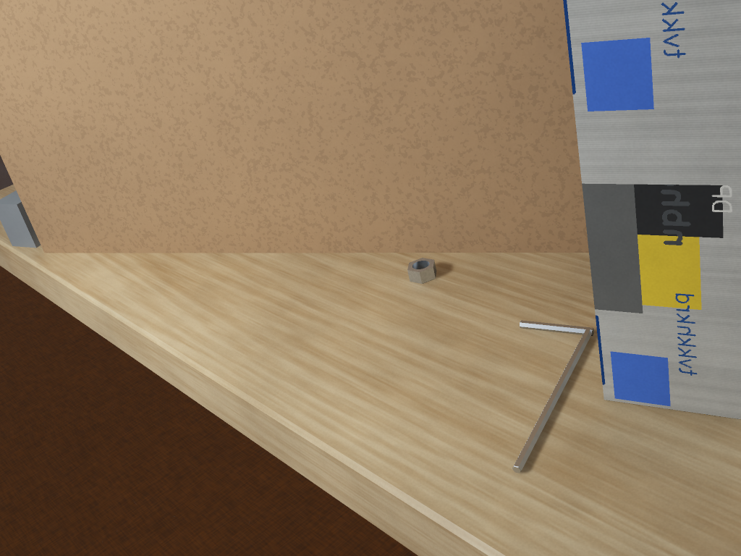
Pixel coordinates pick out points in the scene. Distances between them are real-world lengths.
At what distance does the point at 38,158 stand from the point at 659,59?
1.298ft

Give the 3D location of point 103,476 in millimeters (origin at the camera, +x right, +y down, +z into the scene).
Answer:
(-573, 426, 1795)

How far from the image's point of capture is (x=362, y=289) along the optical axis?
0.42 m

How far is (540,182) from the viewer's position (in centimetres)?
39.2

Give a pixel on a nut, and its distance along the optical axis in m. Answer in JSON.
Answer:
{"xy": [422, 271], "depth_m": 0.406}

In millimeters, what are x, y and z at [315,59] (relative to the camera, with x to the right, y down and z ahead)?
(-27, -105, 403)

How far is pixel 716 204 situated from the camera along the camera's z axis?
24.7 cm

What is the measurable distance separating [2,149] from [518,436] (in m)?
0.38

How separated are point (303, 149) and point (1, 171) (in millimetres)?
2967

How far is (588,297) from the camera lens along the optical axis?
368mm

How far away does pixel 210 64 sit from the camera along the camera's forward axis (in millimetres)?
427

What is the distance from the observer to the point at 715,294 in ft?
0.86

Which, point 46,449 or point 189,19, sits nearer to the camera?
point 189,19

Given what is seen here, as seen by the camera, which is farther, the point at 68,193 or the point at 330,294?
the point at 68,193

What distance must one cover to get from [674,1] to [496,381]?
15.9 centimetres

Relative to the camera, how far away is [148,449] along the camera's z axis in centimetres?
184.6

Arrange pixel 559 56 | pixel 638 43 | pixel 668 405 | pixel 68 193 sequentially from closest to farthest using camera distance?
1. pixel 638 43
2. pixel 668 405
3. pixel 559 56
4. pixel 68 193

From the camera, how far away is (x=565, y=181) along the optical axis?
387 mm
